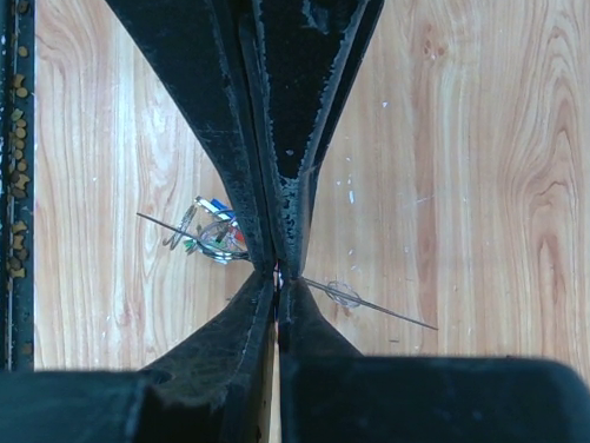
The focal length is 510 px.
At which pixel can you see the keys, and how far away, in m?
(206,229), 0.341 m

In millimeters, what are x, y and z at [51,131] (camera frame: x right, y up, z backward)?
(-160, 59, -331)

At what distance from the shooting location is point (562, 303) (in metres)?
0.370

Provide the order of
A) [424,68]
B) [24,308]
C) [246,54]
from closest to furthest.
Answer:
[246,54] < [24,308] < [424,68]

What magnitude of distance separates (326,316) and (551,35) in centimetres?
26.8

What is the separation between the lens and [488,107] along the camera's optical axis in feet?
1.205

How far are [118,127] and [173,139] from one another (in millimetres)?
37

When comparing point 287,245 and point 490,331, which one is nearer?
point 287,245

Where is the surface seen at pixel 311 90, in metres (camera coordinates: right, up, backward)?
(0.003, 0.022, -0.084)

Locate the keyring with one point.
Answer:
(343, 293)

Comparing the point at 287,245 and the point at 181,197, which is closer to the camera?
the point at 287,245

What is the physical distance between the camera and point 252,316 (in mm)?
104

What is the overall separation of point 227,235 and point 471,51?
0.725 feet

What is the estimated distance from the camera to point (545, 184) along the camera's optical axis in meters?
0.371

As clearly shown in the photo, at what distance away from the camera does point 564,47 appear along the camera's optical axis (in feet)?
1.234

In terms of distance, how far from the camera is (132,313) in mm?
334

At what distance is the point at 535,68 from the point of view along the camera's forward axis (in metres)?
0.373

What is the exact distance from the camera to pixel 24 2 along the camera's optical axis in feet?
1.093

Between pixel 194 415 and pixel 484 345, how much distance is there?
1.172ft
